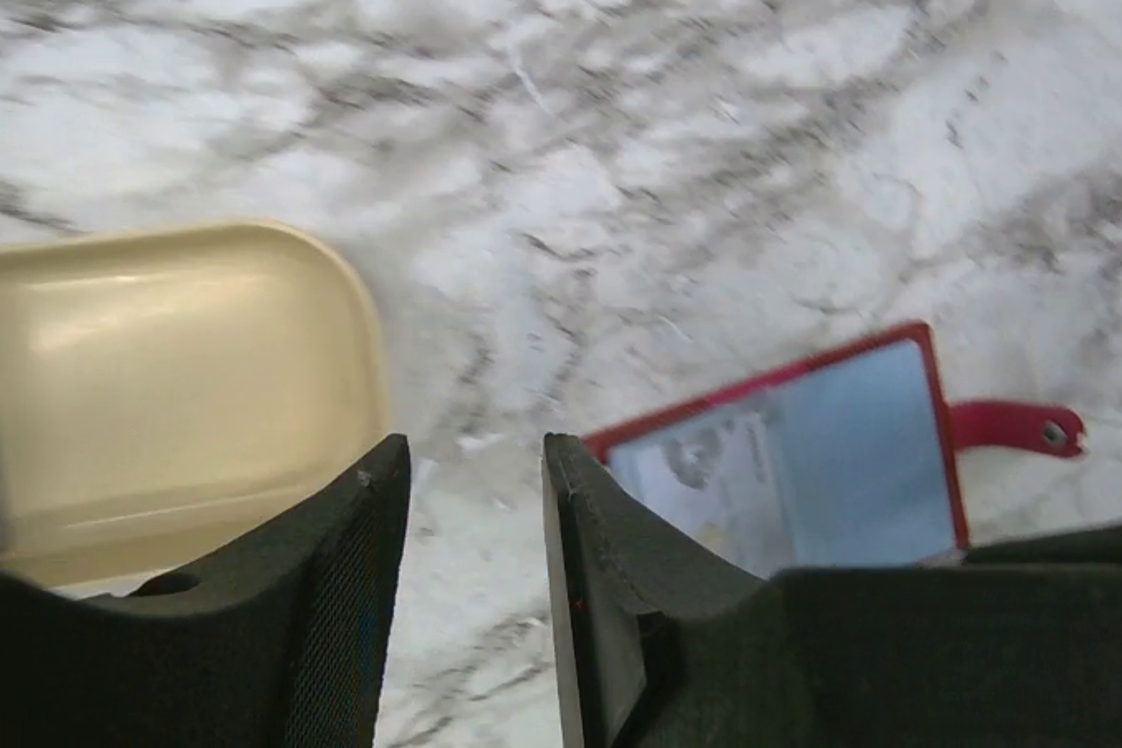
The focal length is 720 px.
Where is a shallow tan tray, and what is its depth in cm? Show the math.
Pixel: (181, 343)
Edge pixels: (86, 239), (118, 575)
Apparent span = sqrt((118 - 86)**2 + (575 - 239)**2) = 338 px
Real span ~ 11.3 cm
Distance = focal length * real span / apparent span = 720 * 11.3 / 338 = 24.1 cm
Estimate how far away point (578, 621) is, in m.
0.096
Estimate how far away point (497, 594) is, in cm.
27.7
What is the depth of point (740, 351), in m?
0.284
